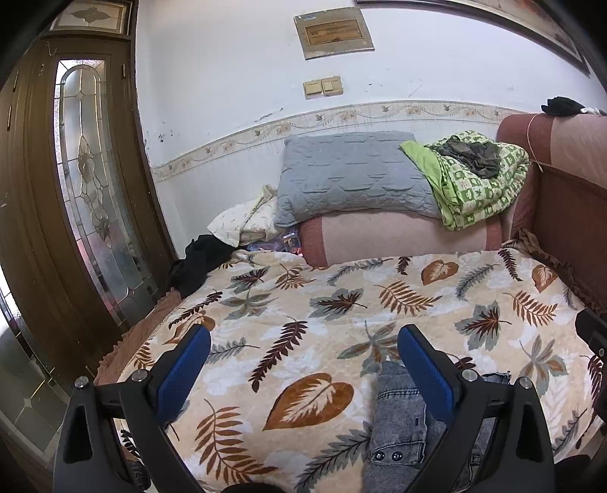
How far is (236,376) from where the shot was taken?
42.6cm

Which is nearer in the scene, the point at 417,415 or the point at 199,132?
the point at 417,415

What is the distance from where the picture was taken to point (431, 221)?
0.712m

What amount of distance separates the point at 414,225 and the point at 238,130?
916mm

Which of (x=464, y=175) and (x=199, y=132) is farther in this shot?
(x=199, y=132)

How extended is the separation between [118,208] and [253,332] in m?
1.011

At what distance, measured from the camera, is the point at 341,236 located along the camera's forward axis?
0.818 meters

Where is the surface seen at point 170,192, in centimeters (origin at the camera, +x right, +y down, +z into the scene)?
(-82.0, -42.0, 122.9)

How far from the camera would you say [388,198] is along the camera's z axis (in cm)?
72.5

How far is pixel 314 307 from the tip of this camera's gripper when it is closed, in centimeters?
49.7

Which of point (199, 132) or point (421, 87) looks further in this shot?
point (199, 132)

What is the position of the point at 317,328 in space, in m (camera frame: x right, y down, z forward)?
(0.035, 0.160, 0.535)

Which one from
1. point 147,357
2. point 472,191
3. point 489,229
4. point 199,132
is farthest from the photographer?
point 199,132

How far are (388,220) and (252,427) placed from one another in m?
0.728

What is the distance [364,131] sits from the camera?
0.890 meters

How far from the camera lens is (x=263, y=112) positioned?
939mm

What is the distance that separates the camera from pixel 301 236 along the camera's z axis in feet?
2.896

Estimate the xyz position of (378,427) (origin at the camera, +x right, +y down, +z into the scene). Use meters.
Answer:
(0.106, 0.233, 0.253)

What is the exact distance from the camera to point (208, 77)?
0.878 m

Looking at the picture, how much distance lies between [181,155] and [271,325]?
1.129 meters

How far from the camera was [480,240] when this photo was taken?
2.200 ft

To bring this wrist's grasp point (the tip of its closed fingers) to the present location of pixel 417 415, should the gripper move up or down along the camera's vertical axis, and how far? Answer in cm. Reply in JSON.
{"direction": "down", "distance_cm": 16.8}

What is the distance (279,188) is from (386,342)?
652 millimetres

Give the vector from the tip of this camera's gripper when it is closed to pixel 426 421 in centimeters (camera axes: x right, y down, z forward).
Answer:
(16.0, 17.3, 8.6)

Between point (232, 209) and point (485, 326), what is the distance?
977 mm

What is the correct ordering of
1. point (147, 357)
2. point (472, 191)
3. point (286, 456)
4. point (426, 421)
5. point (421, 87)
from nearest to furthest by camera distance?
1. point (426, 421)
2. point (286, 456)
3. point (147, 357)
4. point (472, 191)
5. point (421, 87)

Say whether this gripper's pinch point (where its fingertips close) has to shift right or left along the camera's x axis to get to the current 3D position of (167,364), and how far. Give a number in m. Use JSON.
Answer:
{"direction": "left", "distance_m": 0.055}
